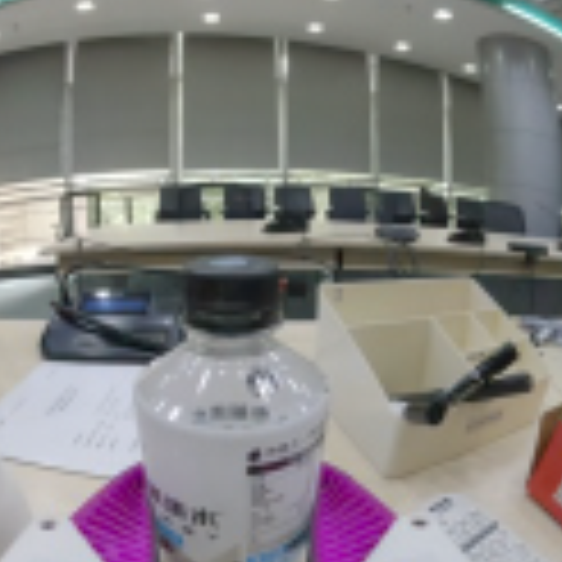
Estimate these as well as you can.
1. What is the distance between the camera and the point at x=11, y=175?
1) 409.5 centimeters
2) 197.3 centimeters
1) 409.5 centimeters
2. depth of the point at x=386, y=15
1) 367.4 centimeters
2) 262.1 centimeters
1) 367.4 centimeters
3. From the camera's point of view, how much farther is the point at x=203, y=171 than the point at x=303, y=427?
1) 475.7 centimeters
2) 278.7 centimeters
1) 475.7 centimeters
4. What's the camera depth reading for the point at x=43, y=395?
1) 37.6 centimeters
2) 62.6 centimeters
1) 37.6 centimeters
